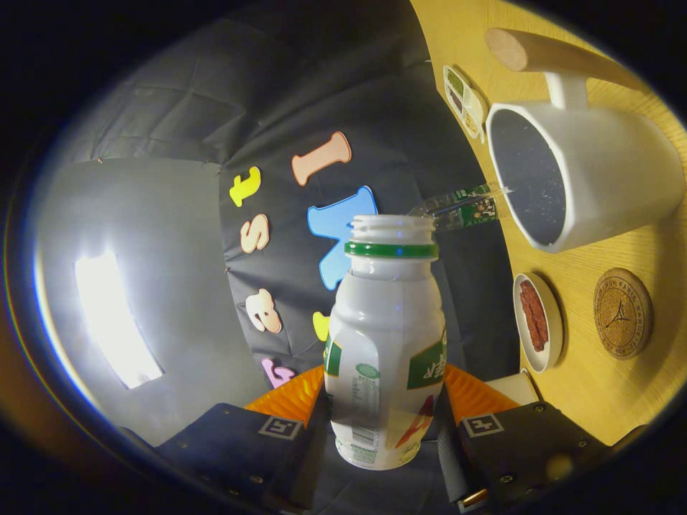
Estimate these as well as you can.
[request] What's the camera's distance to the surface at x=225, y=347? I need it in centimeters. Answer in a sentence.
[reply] The surface at x=225, y=347 is at a depth of 168.8 cm.
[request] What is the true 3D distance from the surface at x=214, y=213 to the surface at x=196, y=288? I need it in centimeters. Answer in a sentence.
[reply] A string stretched from the surface at x=214, y=213 to the surface at x=196, y=288 would measure 68.0 cm.
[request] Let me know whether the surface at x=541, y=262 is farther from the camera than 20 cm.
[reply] Yes.
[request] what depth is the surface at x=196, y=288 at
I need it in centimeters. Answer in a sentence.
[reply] The camera sees the surface at x=196, y=288 at a depth of 160.9 cm.
